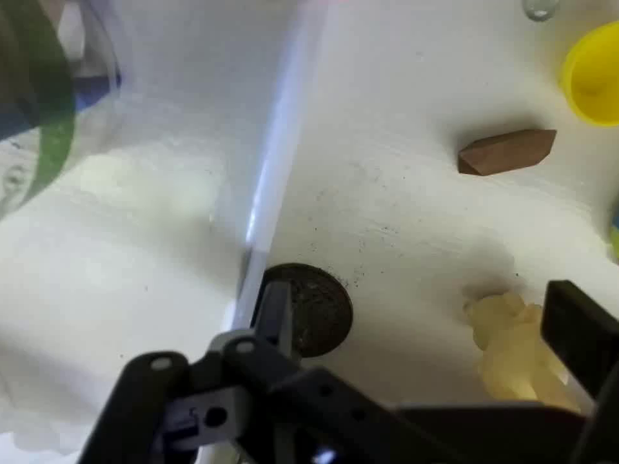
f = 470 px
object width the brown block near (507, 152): 0.026 m
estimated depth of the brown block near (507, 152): 0.325 m
